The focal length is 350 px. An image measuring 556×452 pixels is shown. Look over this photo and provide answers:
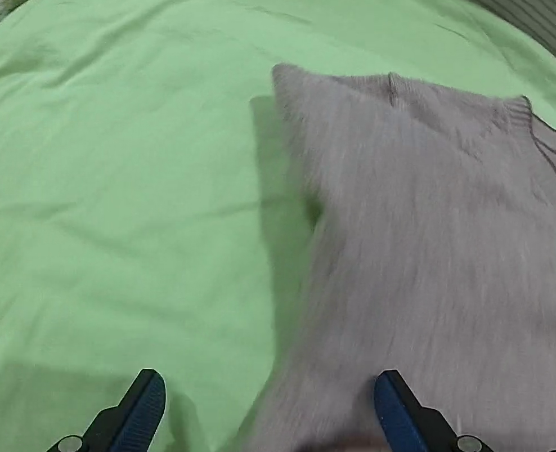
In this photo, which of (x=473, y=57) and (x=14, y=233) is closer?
(x=14, y=233)

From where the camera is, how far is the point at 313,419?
0.359 ft

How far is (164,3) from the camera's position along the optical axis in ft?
0.716

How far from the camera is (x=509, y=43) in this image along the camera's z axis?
8.54 inches

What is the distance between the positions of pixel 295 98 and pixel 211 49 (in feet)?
0.265

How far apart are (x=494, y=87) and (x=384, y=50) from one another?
8.8 cm

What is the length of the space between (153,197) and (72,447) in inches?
5.05

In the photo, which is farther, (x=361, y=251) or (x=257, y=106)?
(x=257, y=106)

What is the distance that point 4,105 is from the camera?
18.0cm

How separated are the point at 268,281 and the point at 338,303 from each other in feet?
0.143

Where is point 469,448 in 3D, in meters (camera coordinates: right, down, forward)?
(0.048, 0.052, 0.063)

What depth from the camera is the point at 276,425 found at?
0.354ft

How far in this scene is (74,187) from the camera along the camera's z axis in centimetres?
16.6

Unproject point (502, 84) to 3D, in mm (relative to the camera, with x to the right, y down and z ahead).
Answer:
(170, -117, 210)

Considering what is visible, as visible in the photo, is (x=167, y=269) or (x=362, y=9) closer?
(x=167, y=269)

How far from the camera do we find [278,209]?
0.576 ft

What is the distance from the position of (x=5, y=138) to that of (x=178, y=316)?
0.565ft

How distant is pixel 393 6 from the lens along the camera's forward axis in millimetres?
250

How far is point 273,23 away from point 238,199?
146 mm

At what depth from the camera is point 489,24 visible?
22.3 cm

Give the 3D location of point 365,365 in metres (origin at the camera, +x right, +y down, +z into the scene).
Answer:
(0.034, 0.052, 0.121)
